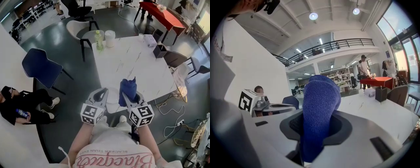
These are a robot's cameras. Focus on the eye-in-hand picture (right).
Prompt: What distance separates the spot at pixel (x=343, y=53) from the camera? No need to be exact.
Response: I'd say 9 ft.

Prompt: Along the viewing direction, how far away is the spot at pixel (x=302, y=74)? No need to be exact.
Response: About 18 ft.

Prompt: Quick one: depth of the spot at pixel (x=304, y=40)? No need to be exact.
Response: About 12 ft.

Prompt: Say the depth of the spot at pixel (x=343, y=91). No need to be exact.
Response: 10 ft or so.

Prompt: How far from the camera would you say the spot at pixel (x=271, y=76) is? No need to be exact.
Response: Roughly 4 ft.

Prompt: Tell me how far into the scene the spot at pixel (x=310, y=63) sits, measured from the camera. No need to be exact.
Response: About 11 ft from the camera.

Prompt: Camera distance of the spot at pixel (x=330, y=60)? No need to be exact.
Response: 12 ft, roughly.

